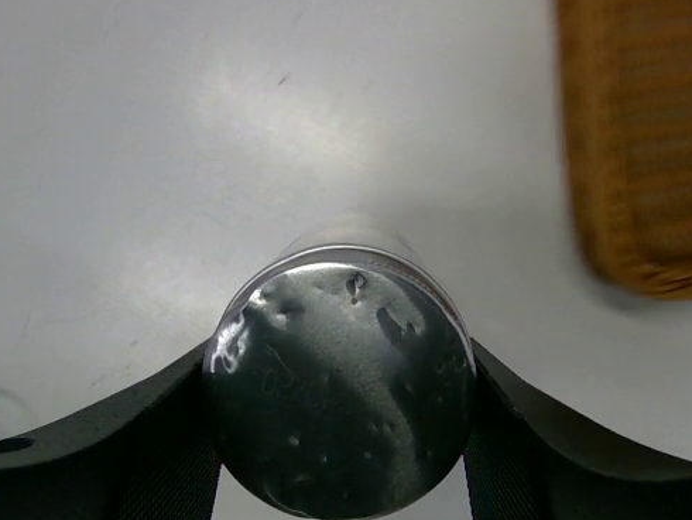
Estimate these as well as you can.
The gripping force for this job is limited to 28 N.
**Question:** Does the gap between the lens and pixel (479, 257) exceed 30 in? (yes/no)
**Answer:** No.

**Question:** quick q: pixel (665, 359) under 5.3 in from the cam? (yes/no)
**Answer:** No.

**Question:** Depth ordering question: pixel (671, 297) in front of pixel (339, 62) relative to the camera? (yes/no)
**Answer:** Yes.

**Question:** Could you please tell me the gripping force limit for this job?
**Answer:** The gripping force limit is 28 N.

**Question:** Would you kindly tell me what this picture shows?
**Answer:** The picture shows a round container with a shiny metallic top between two dark gripper fingers above a pale surface, with part of a brown woven basket nearby.

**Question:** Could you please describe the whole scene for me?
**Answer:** A round container with a shiny, dented silver top sits between two dark gripper fingers at the bottom of the view. Beneath it is a pale, lightly marked surface. Part of a brown woven basket is visible at the upper right.

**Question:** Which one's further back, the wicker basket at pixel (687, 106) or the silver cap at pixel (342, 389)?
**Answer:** The wicker basket.

